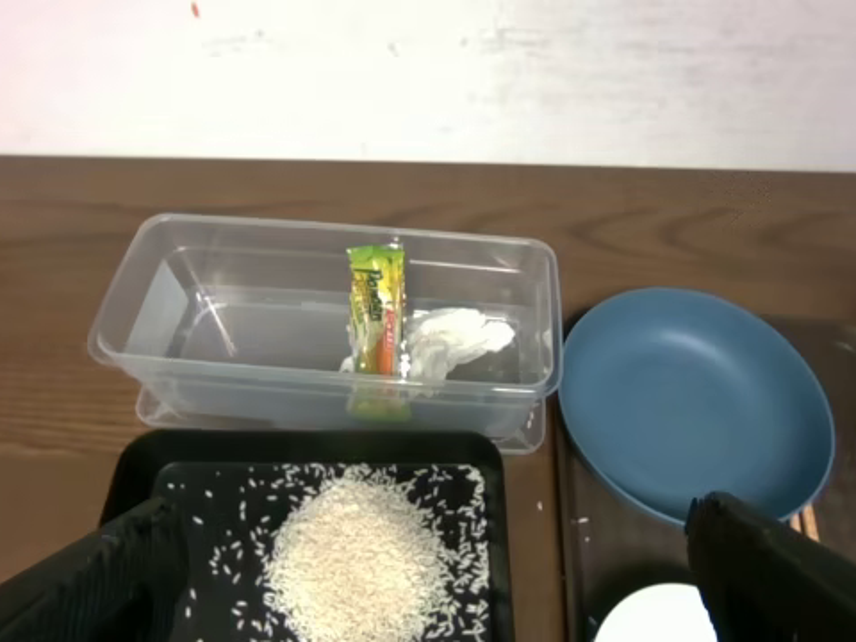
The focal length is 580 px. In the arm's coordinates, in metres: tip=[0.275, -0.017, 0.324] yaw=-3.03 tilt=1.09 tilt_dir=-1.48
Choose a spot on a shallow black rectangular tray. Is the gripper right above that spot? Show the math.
Shallow black rectangular tray: at (163, 452)
Spot straight below the gripper: below the image
Offset right in the image ≈ -0.186 m
Offset up in the image ≈ 0.146 m
Image right, in the arm's axes = (cos(yaw), sin(yaw)) = (cos(-3.03), sin(-3.03)) = (-0.994, -0.111)
Image up, in the arm's axes = (-sin(yaw), cos(yaw)) = (0.111, -0.994)
Move = offset right × image right + offset up × image up = -0.186 × (-0.994, -0.111) + 0.146 × (0.111, -0.994) = (0.201, -0.124) m
Target = tip + move = (0.275, -0.017) + (0.201, -0.124) = (0.476, -0.141) m
Length of the move = √(0.201² + (-0.124)²) = 0.236 m
Lined up (within 0.02 m)? 0.236 ≥ 0.02, so no
